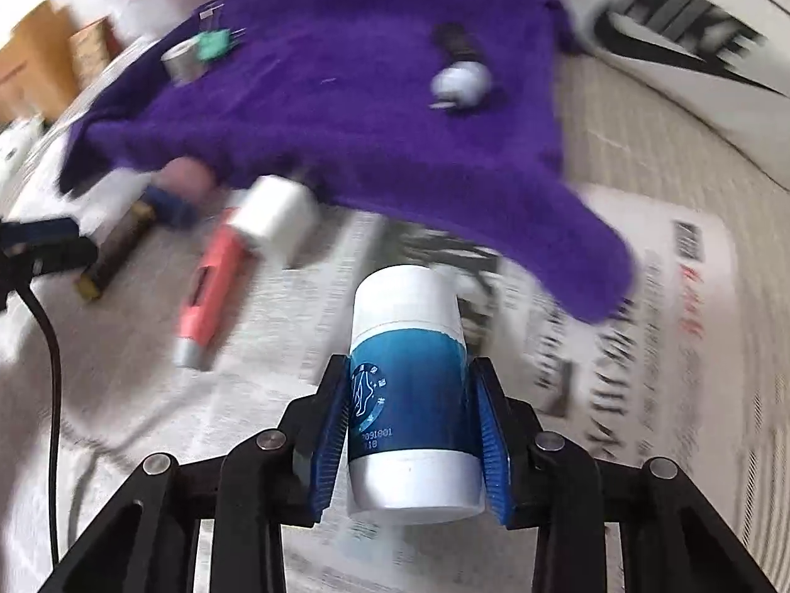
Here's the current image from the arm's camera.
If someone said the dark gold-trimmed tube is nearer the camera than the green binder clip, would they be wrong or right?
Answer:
right
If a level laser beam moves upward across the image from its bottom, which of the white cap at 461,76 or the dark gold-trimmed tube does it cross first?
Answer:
the dark gold-trimmed tube
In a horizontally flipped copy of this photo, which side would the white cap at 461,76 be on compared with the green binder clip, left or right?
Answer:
left
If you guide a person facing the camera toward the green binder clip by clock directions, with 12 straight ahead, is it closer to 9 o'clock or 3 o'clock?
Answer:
3 o'clock
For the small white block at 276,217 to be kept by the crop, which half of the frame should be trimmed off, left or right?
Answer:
right
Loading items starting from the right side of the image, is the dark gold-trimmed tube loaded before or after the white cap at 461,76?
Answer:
after
